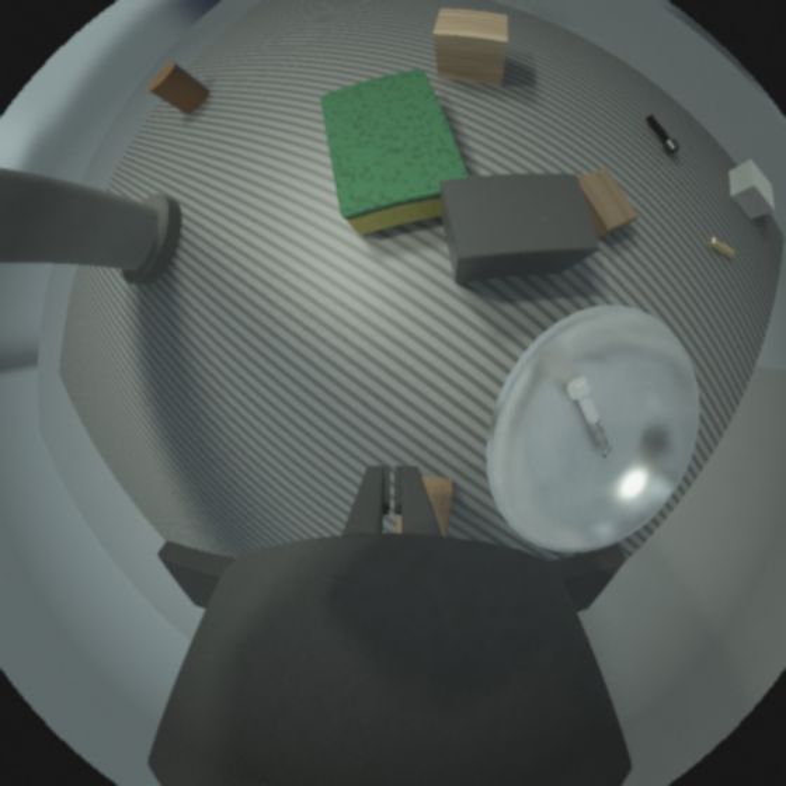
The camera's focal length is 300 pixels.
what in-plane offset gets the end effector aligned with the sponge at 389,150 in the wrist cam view left: 0.2 centimetres and up: 14.4 centimetres
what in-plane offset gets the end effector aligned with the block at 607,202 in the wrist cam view right: 12.4 centimetres and up: 12.8 centimetres
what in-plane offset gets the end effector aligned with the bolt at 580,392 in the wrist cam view right: 10.4 centimetres and up: 1.5 centimetres
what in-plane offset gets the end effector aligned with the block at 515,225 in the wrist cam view right: 5.1 centimetres and up: 9.4 centimetres
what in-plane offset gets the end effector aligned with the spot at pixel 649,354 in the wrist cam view right: 15.0 centimetres and up: 4.1 centimetres
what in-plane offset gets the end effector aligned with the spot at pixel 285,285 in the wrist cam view left: 7.2 centimetres and up: 6.8 centimetres
